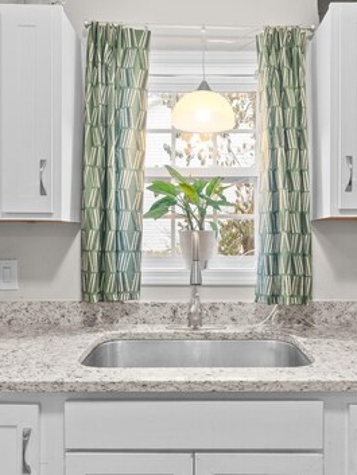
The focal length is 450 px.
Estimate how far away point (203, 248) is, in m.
1.949
